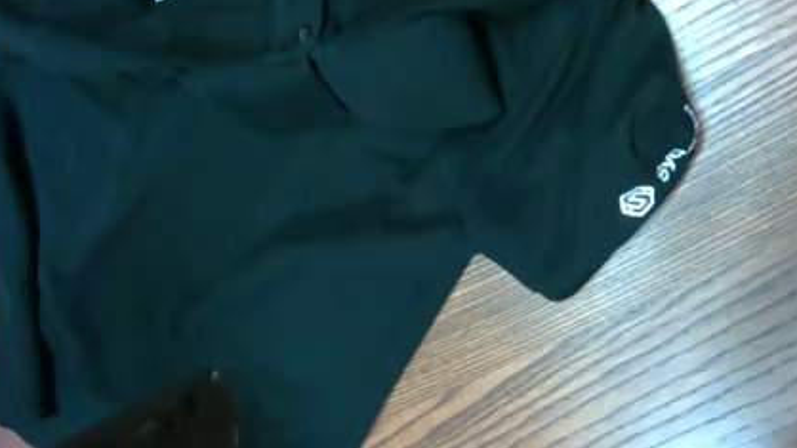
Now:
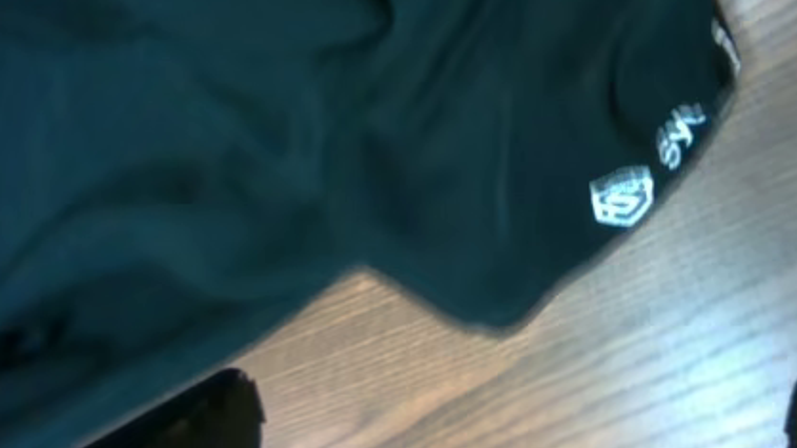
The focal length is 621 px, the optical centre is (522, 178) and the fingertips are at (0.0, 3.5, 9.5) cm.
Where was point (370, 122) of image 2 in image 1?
[487, 166]
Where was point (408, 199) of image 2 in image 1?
[505, 215]
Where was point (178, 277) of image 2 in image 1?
[339, 273]
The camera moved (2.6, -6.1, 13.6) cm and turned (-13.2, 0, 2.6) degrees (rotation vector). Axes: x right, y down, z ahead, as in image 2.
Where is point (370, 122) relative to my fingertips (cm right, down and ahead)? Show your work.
In image 1: (487, 166)
Lens distortion: small
Without the rotation = (487, 166) rotated by (13.2, 0, -2.6) degrees = (482, 21)
Shift in x = 482 − 370 = 112 px
Pixels from centre = 482 − 522 = -40 px
Depth = (focal length × move right − pixels from centre × move ahead) ÷ shift = (621 × 2.6 − (-40) × 13.6) ÷ 112 = (1614.6 − (-544)) ÷ 112 = 2158.6 ÷ 112 = 19.3 cm
Right of the camera = (x − centre x) × depth ÷ focal length = (370 − 522) × 19.3 ÷ 621 = -4.7 cm
Down from the camera = (y − centre y) × depth ÷ focal length = (122 − 178) × 19.3 ÷ 621 = -1.7 cm
From the fingertips = (right, down, depth) − fingertips = (-4.7, -1.7, 19.3) − (0.0, 3.5, 9.5) = (-4.7, -5.2, 9.8) cm
Between the fingers? no
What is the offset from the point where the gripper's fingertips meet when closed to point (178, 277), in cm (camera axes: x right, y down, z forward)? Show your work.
In image 1: (339, 273)
Lens distortion: small
Without the rotation = (339, 273) rotated by (13.2, 0, -2.6) degrees = (342, 137)
Shift in x = 342 − 178 = 164 px
Pixels from centre = 342 − 522 = -180 px
Depth = (focal length × move right − pixels from centre × move ahead) ÷ shift = (621 × 2.6 − (-180) × 13.6) ÷ 164 = (1614.6 − (-2448)) ÷ 164 = 4062.6 ÷ 164 = 24.8 cm
Right of the camera ≈ -13.9 cm
Down from the camera ≈ 4.0 cm
From the fingertips = (right, down, depth) − fingertips = (-13.9, 4.0, 24.8) − (0.0, 3.5, 9.5) = (-13.9, 0.5, 15.3) cm
Between the fingers? no
